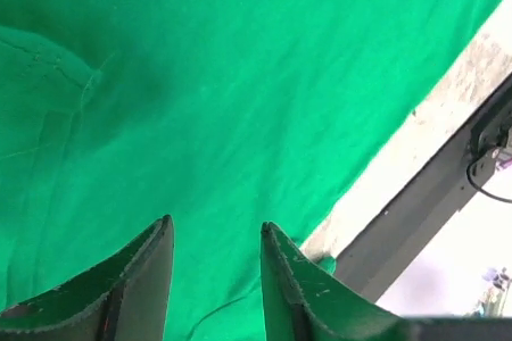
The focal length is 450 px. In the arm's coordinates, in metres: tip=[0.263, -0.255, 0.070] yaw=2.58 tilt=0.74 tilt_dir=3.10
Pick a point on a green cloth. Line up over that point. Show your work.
Green cloth: pixel (95, 69)
Where the gripper would land: (135, 163)
Gap right in the image ≈ -0.012 m
Gap up in the image ≈ 0.044 m
Image right, in the arm's axes = (cos(yaw), sin(yaw)) = (cos(2.58), sin(2.58)) = (-0.846, 0.533)
Image up, in the arm's axes = (-sin(yaw), cos(yaw)) = (-0.533, -0.846)
Move = gap right * image right + gap up * image up = -0.012 * (-0.846, 0.533) + 0.044 * (-0.533, -0.846) = (-0.013, -0.044) m
Target = tip + move = (0.263, -0.255) + (-0.013, -0.044) = (0.250, -0.299) m
Length of the move = sqrt((-0.013)^2 + (-0.044)^2) = 0.046 m
Lined up before moving (within 0.02 m)? 0.046 >= 0.02, so no
